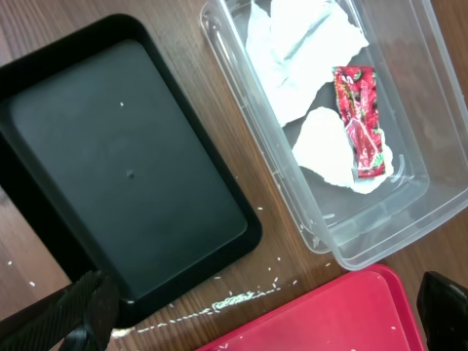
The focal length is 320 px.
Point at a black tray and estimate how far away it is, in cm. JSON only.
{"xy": [77, 122], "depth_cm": 32.9}
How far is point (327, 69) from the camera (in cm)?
37.3
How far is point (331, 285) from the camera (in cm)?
40.4
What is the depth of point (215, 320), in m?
0.38
